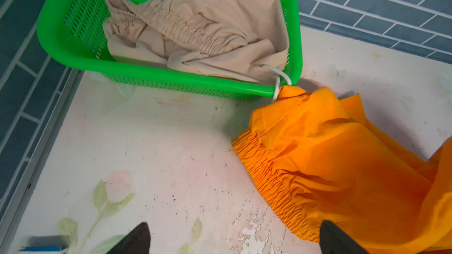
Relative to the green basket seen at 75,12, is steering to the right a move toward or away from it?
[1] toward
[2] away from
2
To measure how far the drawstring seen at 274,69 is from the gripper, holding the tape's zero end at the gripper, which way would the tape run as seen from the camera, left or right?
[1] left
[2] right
2
